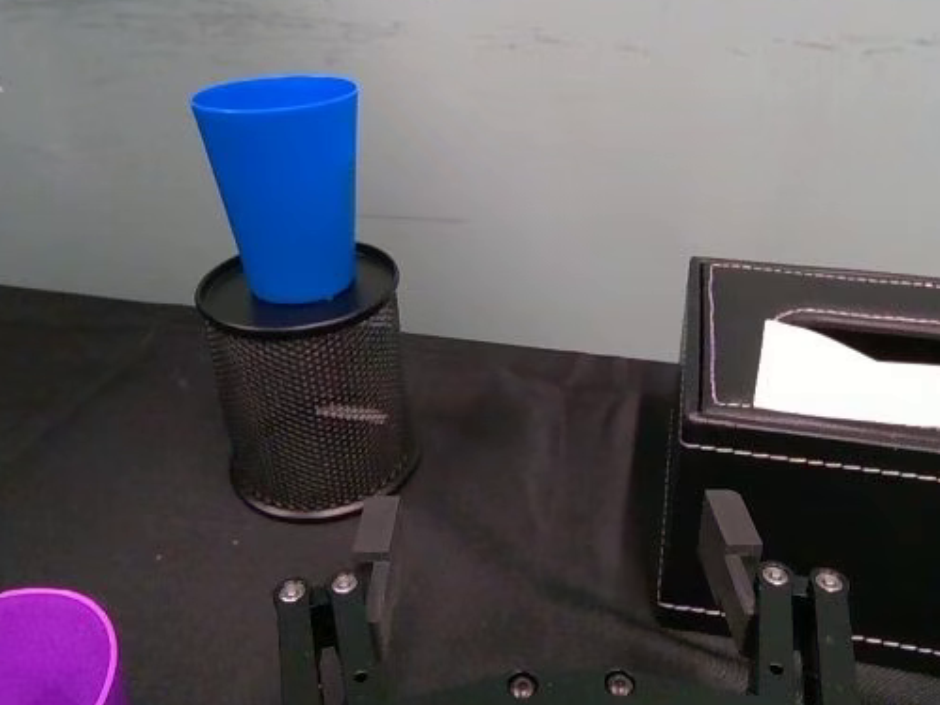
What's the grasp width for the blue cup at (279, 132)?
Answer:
5.0 centimetres
